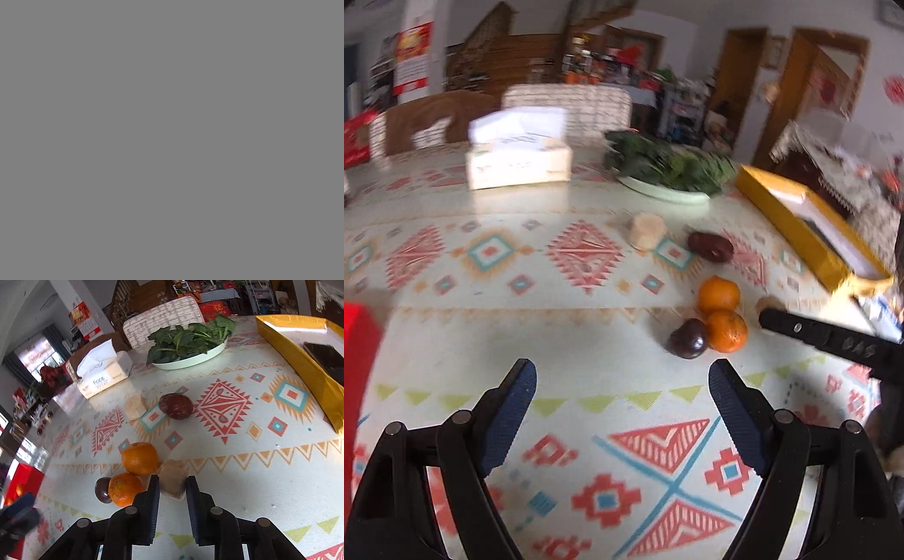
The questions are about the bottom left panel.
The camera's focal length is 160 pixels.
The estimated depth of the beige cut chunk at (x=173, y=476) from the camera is 0.111 m.
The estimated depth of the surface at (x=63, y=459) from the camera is 0.253 m.
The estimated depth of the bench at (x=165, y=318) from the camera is 0.692 m.
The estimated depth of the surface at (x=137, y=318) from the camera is 0.701 m.
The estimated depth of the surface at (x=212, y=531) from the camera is 0.061 m.
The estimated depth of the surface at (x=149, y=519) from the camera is 0.070 m.
